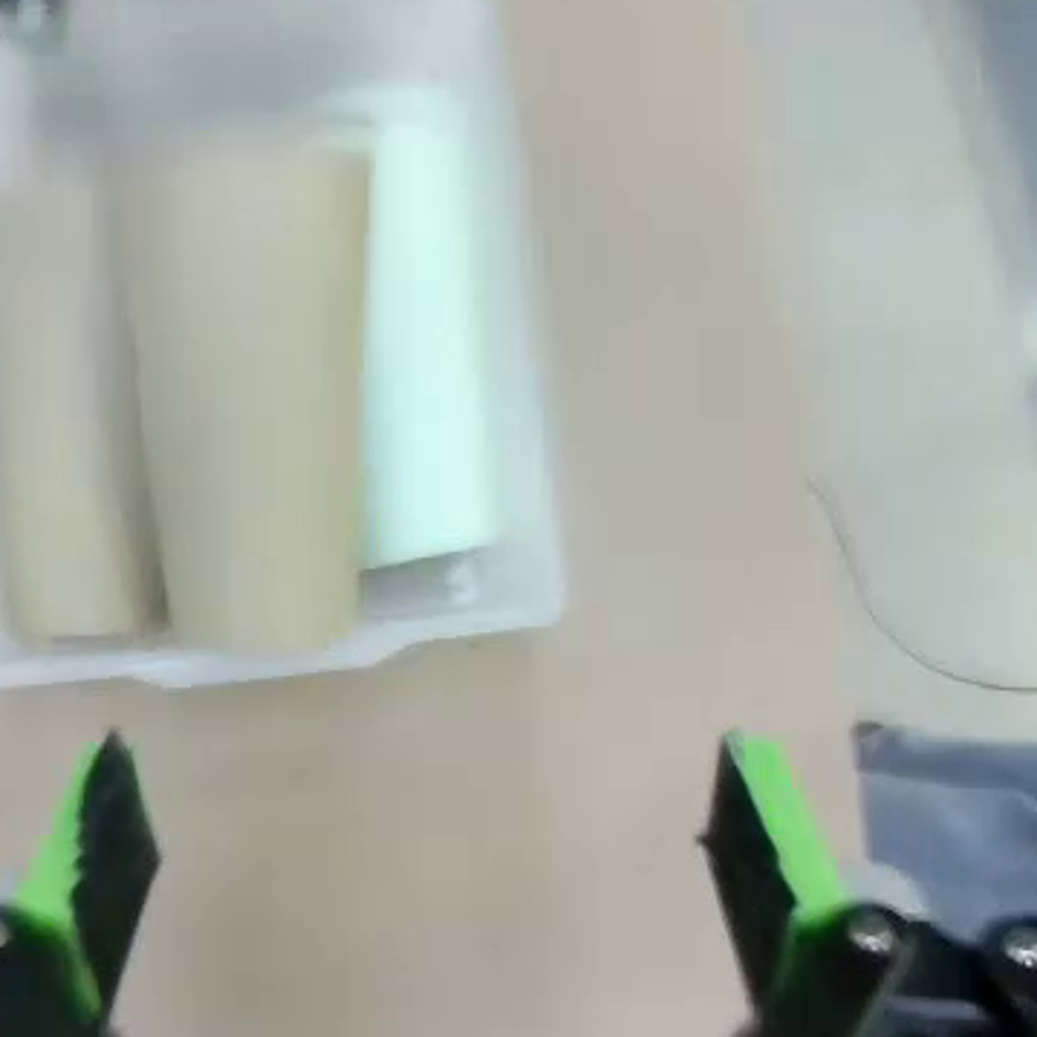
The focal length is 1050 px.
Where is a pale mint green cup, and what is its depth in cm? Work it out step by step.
Position in the image: (428, 345)
Edge pixels: (419, 124), (430, 555)
Apparent span = sqrt((430 - 419)**2 + (555 - 124)**2) = 431 px
Real span ~ 15.8 cm
Depth = focal length * real span / apparent span = 1050 * 15.8 / 431 = 38.5 cm
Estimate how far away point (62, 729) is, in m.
0.388
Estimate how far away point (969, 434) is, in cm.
145.8
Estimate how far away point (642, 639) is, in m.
0.436
